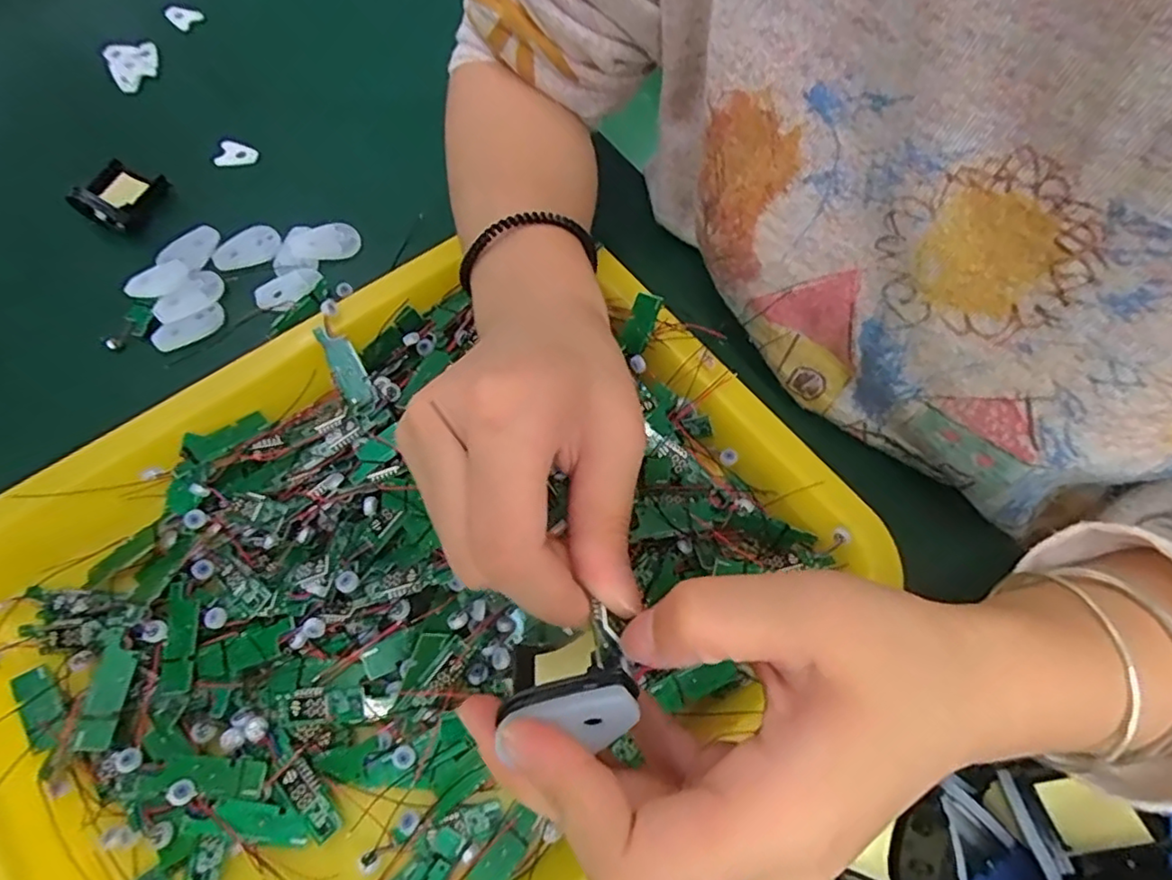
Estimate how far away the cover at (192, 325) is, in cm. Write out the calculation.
Opposite edges: (152, 345), (225, 314)
Physical span ≈ 4.1 cm
Span in the image = √((225 − 152)² + (345 − 314)²) = 79 px
Focal length ≈ 620 px
Depth = focal length × physical span ÷ span in the image = 620 × 4.1 ÷ 79 = 32.2 cm
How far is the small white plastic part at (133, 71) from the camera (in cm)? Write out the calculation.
Opposite edges: (101, 55), (159, 55)
Physical span ≈ 3.7 cm
Span in the image = 159 − 101 = 58 px
Depth = focal length × physical span ÷ span in the image = 620 × 3.7 ÷ 58 = 39.6 cm
